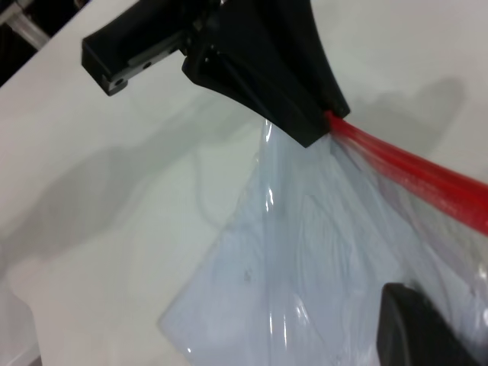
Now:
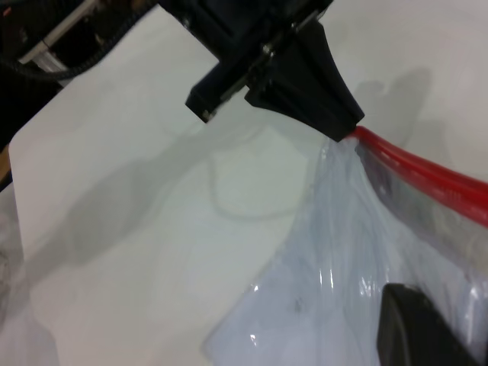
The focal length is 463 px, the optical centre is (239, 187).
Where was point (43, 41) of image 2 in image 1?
[17, 2]
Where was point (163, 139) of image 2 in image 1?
[144, 109]
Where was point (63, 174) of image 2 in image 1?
[39, 144]
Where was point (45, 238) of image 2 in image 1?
[22, 212]
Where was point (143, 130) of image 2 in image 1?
[123, 99]
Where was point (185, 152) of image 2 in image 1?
[167, 123]
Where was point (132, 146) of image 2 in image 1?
[111, 116]
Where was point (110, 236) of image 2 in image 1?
[89, 211]
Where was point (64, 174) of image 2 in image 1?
[40, 145]
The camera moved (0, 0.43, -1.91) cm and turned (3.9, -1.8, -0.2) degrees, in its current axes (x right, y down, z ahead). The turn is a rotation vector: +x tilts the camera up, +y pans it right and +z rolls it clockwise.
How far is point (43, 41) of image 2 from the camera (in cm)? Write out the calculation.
Match in image 1: (17, 2)
Lens distortion: small
Without the rotation = (17, 2) rotated by (-3.9, 1.8, 0.2) degrees = (40, 39)
Parallax in x = 40 - 43 = -3 px, too small to triangulate
Estimated depth ≈ 132.8 cm
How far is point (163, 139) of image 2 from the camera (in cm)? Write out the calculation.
Match in image 1: (144, 109)
Lens distortion: small
Without the rotation = (144, 109) rotated by (-3.9, 1.8, 0.2) degrees = (160, 141)
Parallax in x = 160 - 163 = -3 px, too small to triangulate
Estimated depth ≈ 57.6 cm
